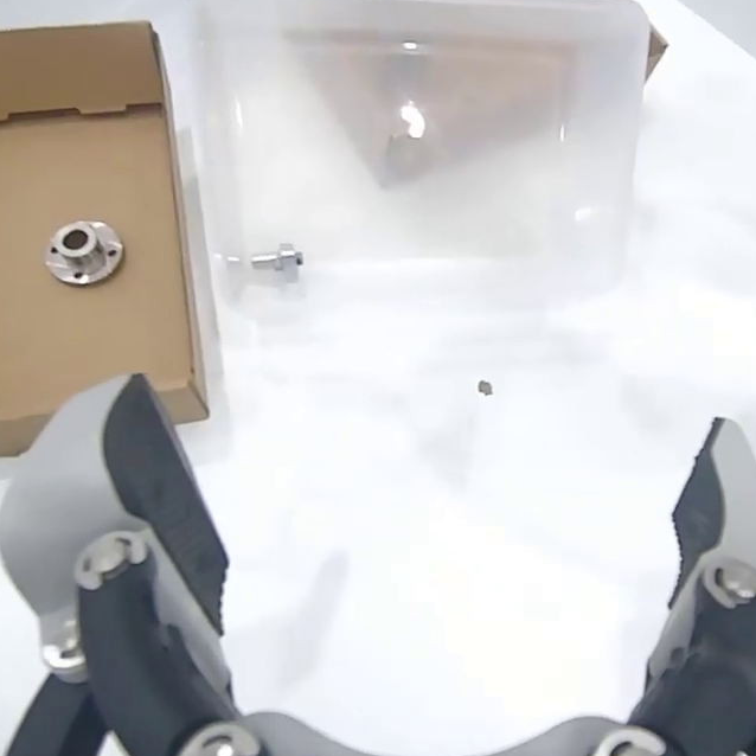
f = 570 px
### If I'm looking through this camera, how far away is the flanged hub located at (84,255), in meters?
0.420 m

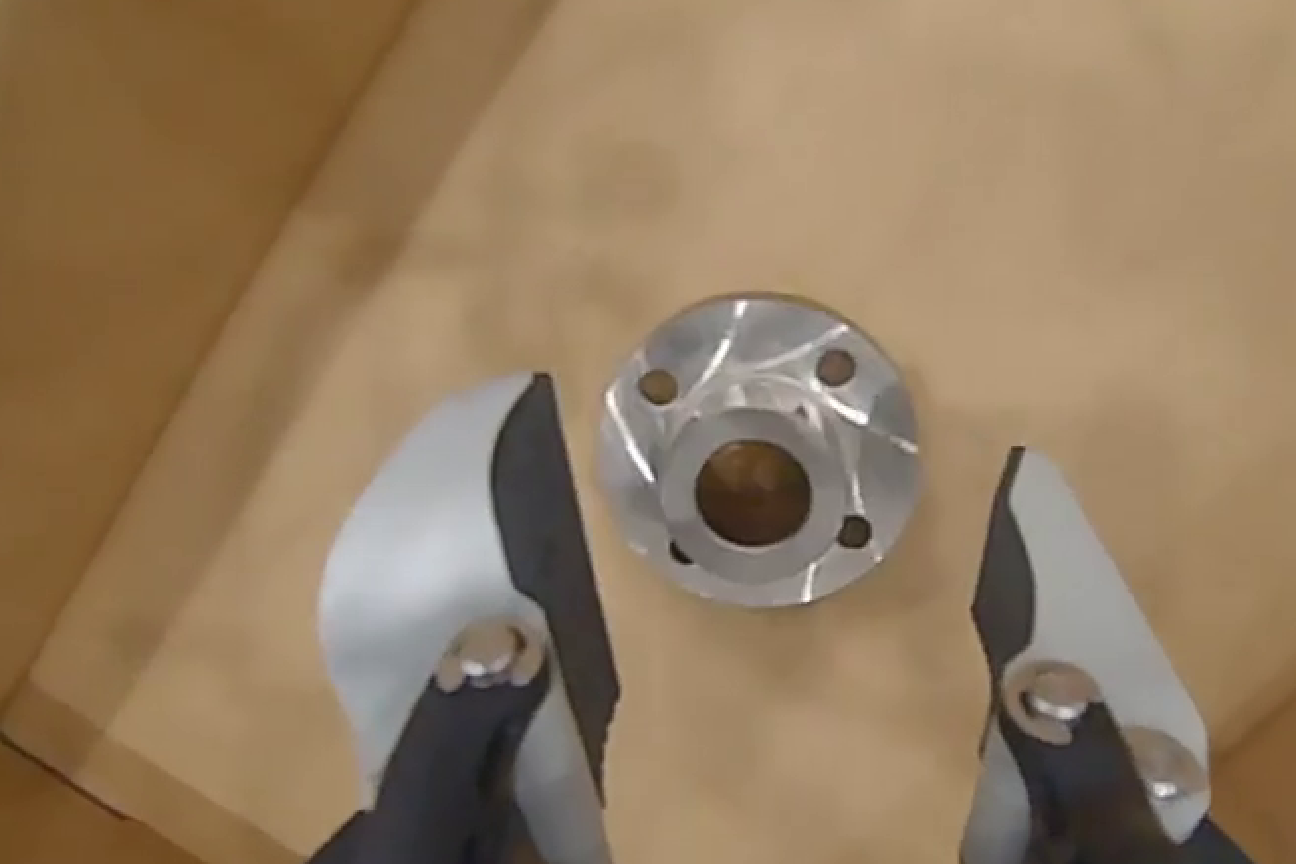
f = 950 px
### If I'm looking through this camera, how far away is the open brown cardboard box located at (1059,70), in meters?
0.143 m

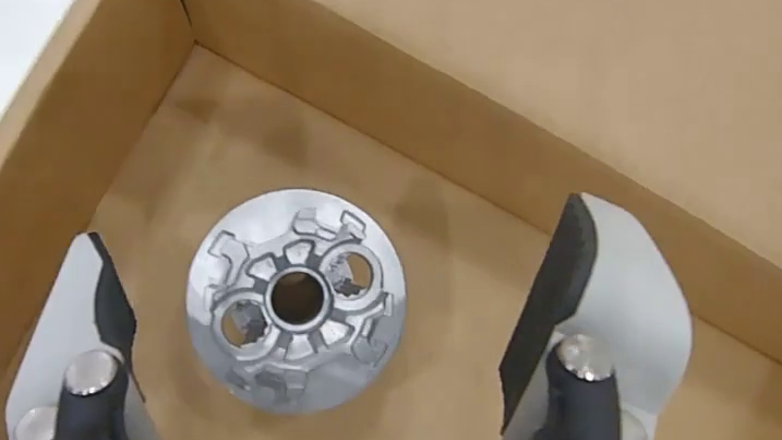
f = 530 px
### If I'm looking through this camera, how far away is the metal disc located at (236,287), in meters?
0.133 m

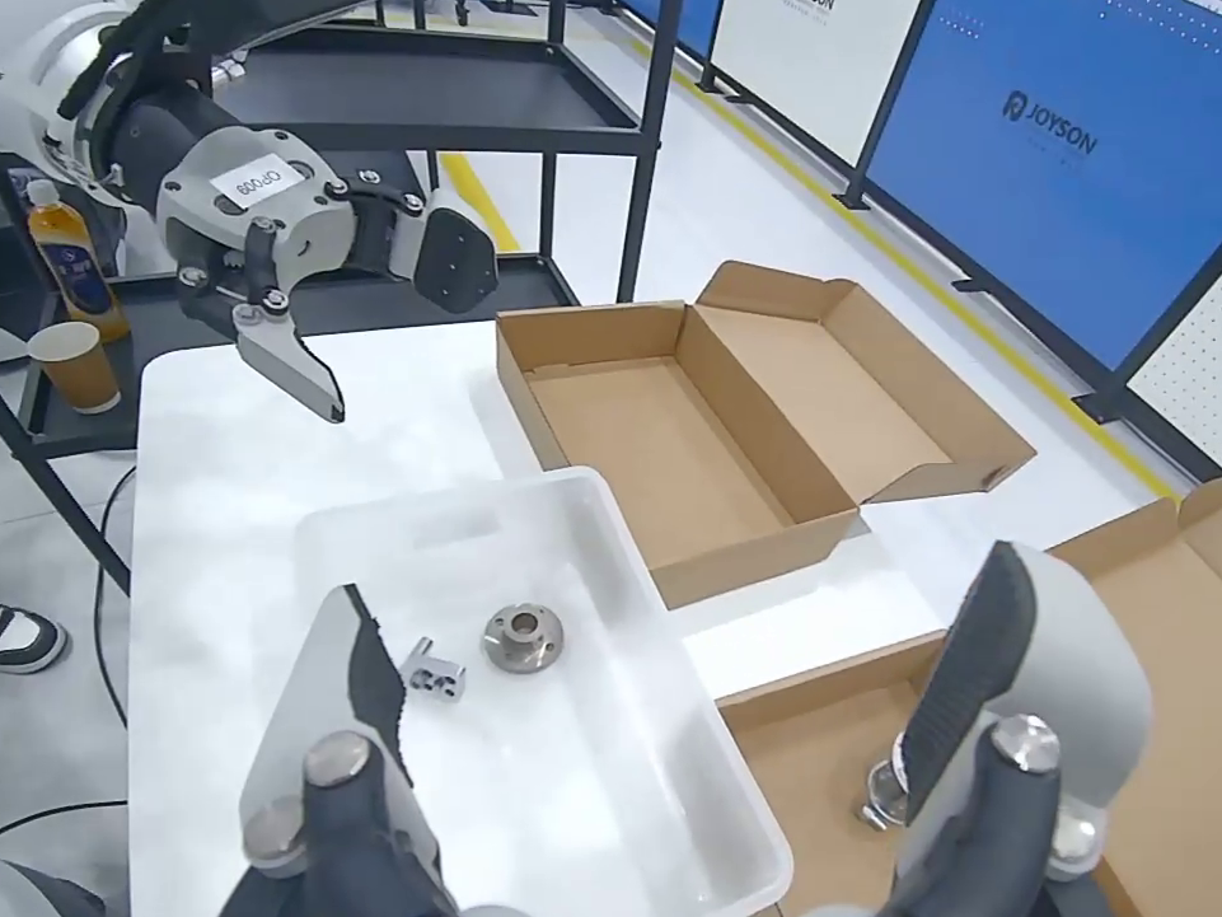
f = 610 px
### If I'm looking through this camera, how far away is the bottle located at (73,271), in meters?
0.740 m

